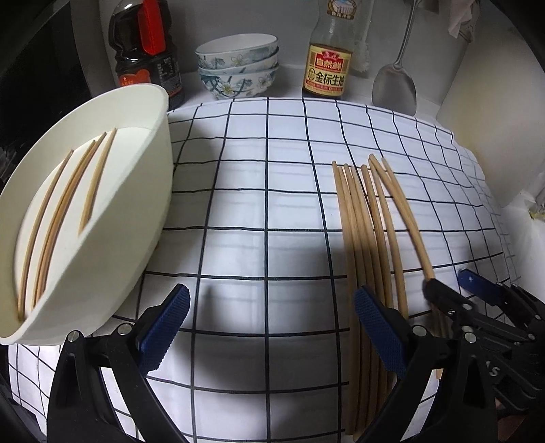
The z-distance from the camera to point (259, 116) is 23cm.
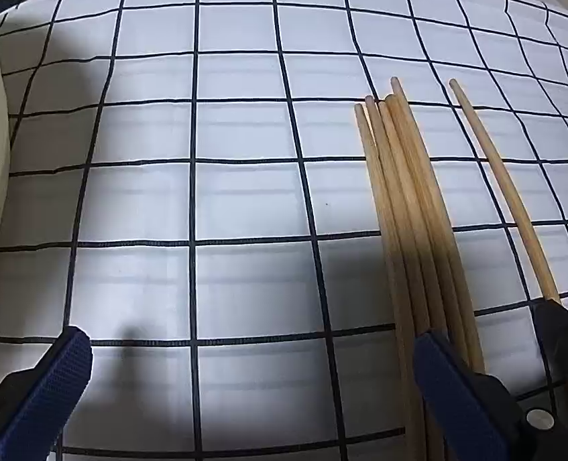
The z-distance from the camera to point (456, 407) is 8cm.
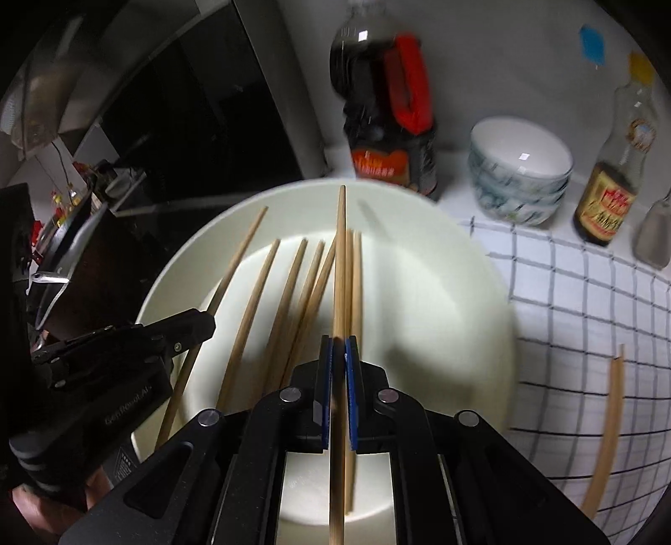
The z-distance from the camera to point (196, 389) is 20cm.
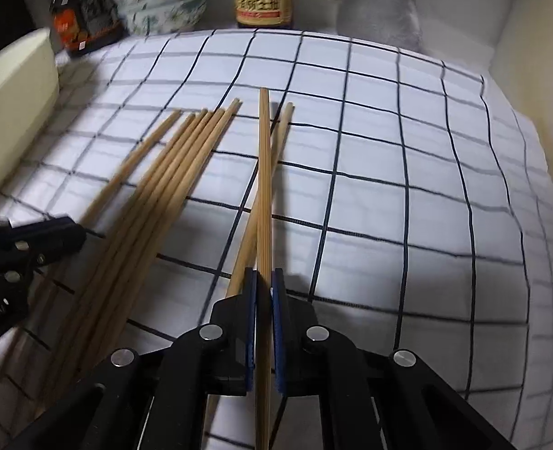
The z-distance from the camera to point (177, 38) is 24cm.
